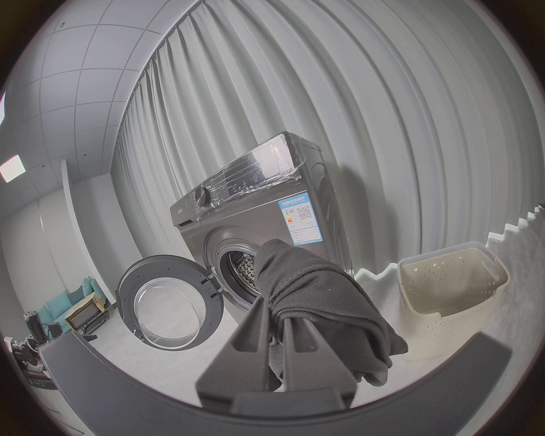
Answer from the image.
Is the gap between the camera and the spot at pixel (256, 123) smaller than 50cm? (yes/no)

no

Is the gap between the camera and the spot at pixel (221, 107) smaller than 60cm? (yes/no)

no

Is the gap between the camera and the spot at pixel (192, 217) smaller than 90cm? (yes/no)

yes

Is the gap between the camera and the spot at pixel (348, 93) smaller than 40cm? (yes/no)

no

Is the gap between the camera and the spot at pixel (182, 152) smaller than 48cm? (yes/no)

no

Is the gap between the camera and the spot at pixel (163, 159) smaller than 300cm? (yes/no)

yes

